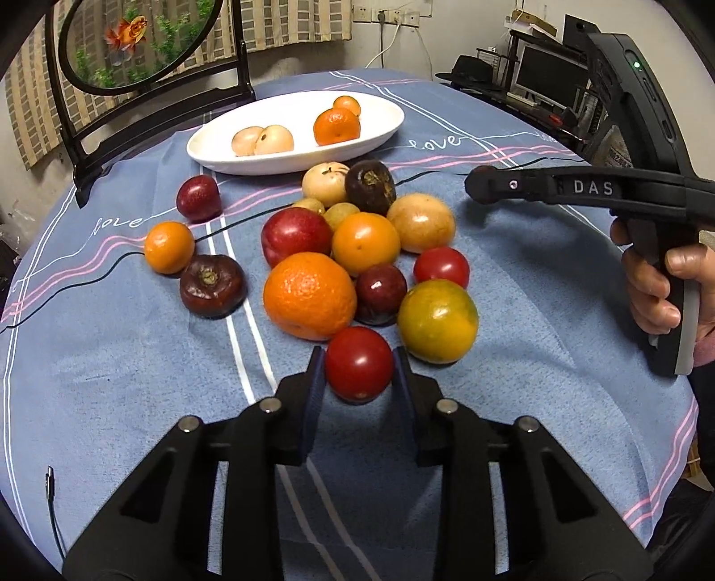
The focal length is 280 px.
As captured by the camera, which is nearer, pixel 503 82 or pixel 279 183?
pixel 279 183

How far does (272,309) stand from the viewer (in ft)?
0.39

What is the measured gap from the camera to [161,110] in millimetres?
309

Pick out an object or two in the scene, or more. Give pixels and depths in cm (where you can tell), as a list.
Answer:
- blue striped cloth (112, 380)
- glossy round red tomato (359, 369): 10.6 cm

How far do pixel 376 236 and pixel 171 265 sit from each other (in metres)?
0.14

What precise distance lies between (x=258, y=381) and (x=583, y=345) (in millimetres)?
191

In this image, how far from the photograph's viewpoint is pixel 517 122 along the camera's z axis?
364 mm

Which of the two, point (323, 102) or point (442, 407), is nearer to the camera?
point (442, 407)

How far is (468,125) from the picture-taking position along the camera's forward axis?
32.1 centimetres

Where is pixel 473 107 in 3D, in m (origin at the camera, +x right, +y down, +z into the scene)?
(0.207, -0.315, 0.386)

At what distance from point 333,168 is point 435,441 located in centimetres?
18.6

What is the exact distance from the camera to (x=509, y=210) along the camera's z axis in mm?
206

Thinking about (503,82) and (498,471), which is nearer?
(498,471)

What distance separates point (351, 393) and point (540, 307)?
0.419 feet

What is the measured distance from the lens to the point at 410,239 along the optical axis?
163 millimetres

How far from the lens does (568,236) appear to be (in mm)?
186

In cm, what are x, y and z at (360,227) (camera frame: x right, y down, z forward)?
(0.2, -3.0, 14.3)

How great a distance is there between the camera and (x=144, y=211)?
0.21 m
